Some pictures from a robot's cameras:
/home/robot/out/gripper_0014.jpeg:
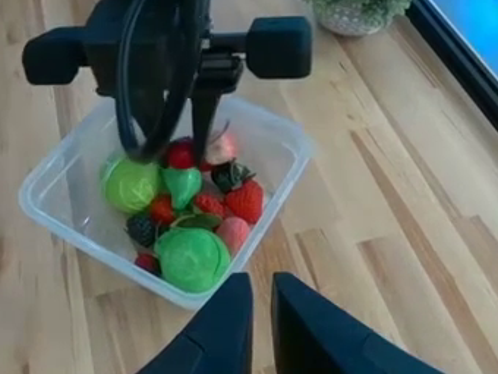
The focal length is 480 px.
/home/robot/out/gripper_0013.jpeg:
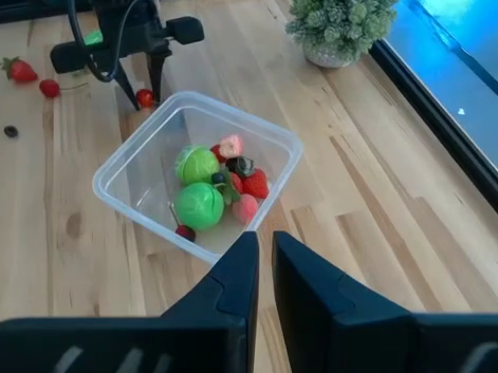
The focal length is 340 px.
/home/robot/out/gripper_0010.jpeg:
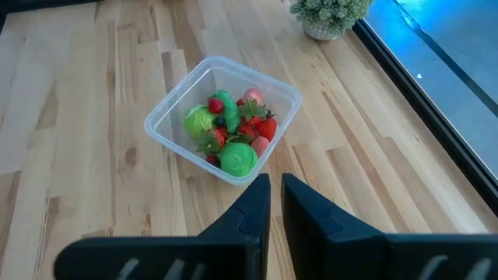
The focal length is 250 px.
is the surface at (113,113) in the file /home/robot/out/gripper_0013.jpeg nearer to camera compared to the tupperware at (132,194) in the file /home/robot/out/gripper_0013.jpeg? No
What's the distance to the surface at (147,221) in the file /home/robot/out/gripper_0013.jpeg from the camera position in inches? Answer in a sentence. I'd estimate 12.7 inches.
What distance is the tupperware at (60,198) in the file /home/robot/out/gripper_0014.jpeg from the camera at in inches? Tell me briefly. About 16.1 inches.
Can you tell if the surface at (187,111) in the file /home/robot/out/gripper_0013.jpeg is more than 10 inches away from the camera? Yes
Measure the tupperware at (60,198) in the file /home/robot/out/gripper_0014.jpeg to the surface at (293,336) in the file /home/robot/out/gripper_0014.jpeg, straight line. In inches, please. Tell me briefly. Close to 14.5 inches.
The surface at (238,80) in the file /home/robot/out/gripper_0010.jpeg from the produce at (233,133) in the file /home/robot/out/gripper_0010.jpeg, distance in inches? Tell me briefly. Approximately 3.7 inches.
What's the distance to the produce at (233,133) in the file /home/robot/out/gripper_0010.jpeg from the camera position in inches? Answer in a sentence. It's 15.3 inches away.
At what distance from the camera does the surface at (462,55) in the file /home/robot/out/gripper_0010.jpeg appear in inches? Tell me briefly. Roughly 72.3 inches.
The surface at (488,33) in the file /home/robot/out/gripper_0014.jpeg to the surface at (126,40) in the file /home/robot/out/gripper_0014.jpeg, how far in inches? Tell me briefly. Around 79.6 inches, point to point.
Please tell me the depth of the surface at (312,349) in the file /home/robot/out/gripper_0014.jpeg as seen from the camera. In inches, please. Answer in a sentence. Its depth is about 2.9 inches.
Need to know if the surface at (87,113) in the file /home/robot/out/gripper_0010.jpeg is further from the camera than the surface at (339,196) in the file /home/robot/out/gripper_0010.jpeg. Yes
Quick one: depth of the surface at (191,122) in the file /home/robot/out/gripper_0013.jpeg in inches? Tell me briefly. 18.3 inches.
